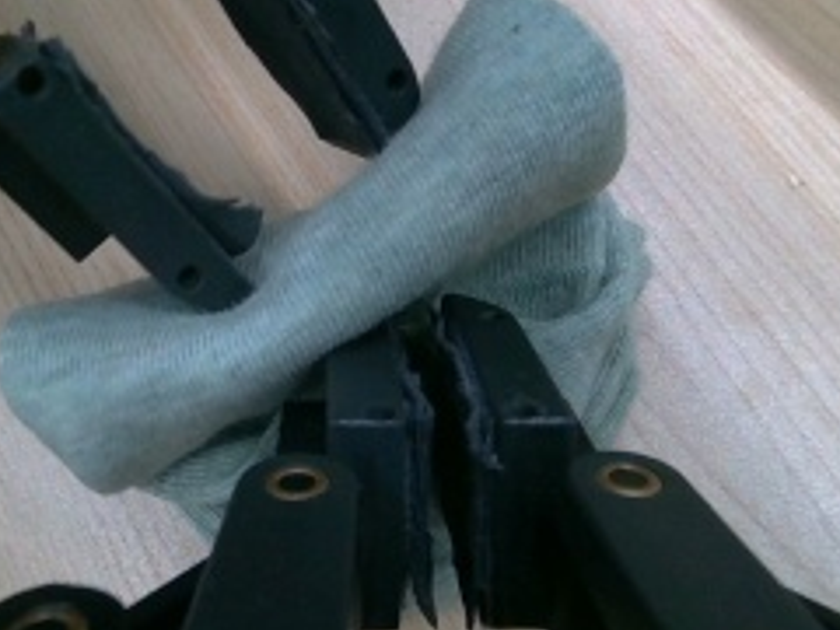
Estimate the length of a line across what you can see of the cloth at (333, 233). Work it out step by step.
Actual size ~ 7.0 cm
Edges: (42, 439), (600, 46)
Size in the image = sqrt((600 - 42)**2 + (439 - 46)**2) = 683 px
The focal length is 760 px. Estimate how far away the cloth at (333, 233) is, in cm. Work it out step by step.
Depth = focal length * actual size / size in the image = 760 * 7.0 / 683 = 7.8 cm
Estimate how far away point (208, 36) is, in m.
0.150
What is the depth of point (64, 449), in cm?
7.8
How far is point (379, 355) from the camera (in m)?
0.072
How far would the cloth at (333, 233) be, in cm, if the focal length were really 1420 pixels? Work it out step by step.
Depth = focal length * actual size / size in the image = 1420 * 7.0 / 683 = 14.6 cm
